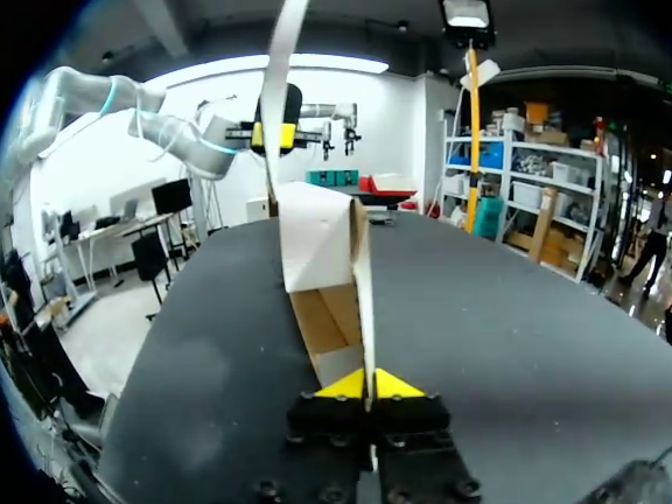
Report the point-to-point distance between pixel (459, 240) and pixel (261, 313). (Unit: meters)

Close to 0.48 m.

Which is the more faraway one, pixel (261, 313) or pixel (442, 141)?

Pixel (442, 141) is farther.

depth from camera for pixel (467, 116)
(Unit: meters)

The camera is 3.01 m from pixel (467, 116).

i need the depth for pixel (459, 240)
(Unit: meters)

I'd say 0.54 m.

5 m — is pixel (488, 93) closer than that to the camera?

Yes

